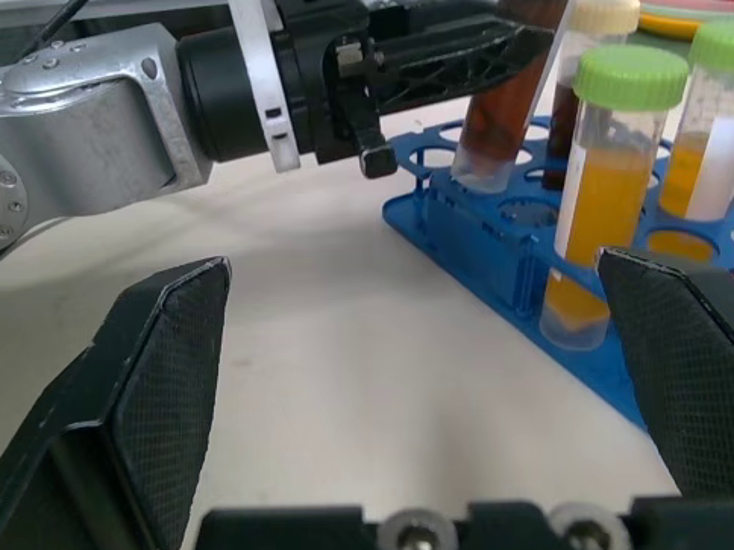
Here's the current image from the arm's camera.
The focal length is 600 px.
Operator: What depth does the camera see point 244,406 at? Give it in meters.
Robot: around 0.221 meters
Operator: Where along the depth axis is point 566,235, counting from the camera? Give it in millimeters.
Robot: around 215 millimeters
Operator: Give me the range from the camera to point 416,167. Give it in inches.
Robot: around 11.7 inches
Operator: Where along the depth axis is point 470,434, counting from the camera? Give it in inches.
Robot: around 8.2 inches
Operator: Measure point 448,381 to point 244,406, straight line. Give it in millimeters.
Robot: around 77 millimeters
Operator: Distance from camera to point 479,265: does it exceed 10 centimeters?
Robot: yes
